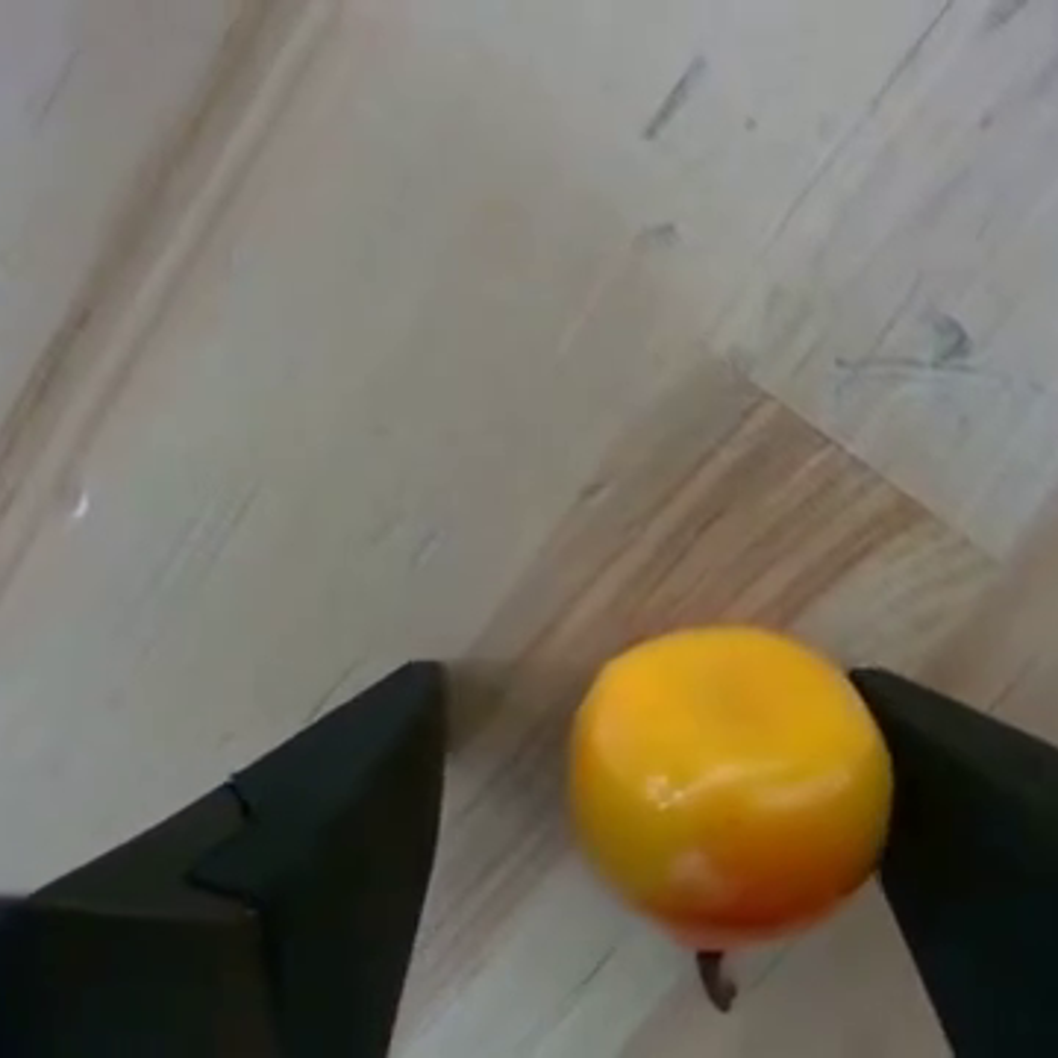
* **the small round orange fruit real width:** 2.8 cm
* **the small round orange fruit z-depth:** 7.8 cm
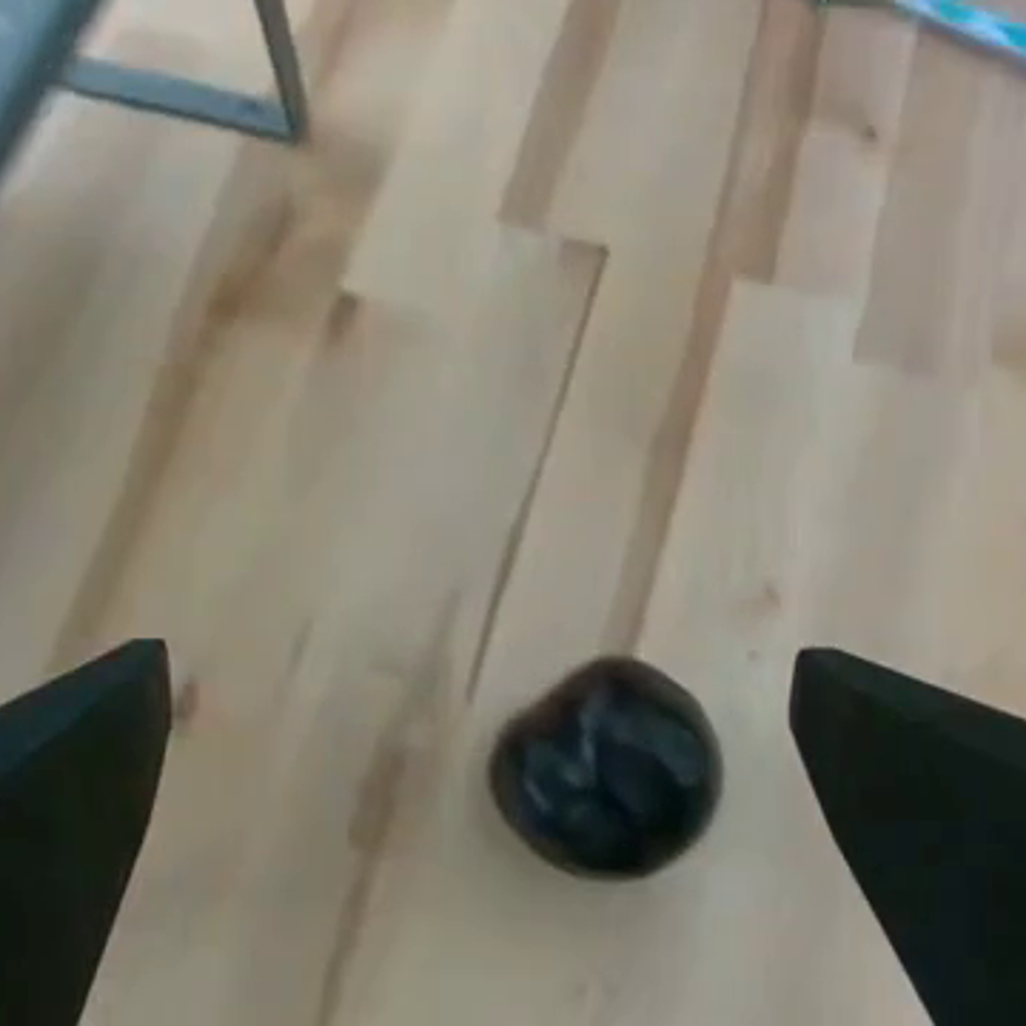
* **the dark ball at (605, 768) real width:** 5.6 cm
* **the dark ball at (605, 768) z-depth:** 21.7 cm
